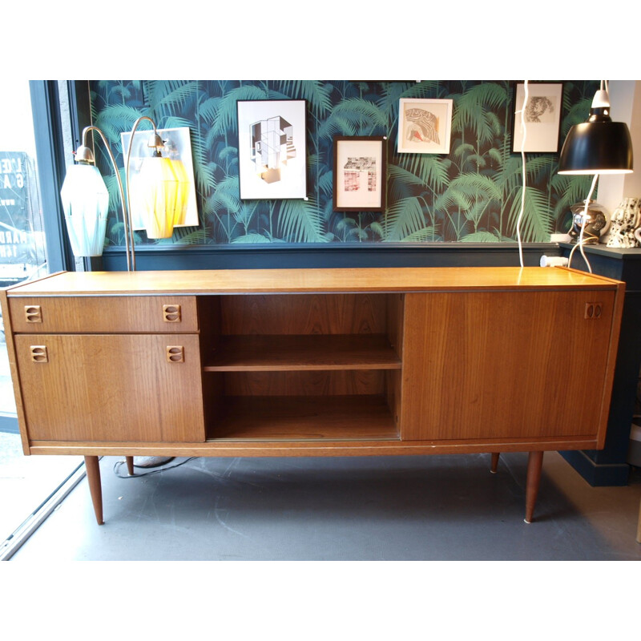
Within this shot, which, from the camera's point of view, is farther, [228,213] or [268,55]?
[228,213]

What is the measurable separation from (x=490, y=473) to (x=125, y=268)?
214cm

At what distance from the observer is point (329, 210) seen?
8.59 ft

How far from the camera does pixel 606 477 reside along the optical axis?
2312mm

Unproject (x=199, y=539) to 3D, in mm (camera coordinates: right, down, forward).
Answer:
(-465, 839, 1953)

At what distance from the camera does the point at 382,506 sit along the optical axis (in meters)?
2.15

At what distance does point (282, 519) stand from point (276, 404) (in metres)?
0.48

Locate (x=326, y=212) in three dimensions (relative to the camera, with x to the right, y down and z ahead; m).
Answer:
(0.03, -0.55, 2.62)

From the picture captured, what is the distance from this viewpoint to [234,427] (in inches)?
80.7

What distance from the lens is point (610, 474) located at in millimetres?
2309

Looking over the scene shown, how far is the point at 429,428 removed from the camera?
1929mm

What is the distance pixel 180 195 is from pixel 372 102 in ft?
3.47

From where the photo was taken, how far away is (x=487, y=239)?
266cm

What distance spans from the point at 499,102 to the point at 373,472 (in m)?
1.91

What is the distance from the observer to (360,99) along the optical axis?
2.50 meters

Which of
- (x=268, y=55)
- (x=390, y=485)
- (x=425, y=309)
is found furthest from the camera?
(x=390, y=485)

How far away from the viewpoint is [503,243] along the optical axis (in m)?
2.64

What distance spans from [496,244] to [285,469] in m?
1.56

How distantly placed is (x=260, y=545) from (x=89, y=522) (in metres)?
0.74

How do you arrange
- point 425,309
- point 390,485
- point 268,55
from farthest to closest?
point 390,485
point 425,309
point 268,55

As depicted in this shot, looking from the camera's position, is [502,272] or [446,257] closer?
[502,272]

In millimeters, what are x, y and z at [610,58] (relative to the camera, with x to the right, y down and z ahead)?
(155, -140, 272)

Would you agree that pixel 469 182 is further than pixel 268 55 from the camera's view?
Yes
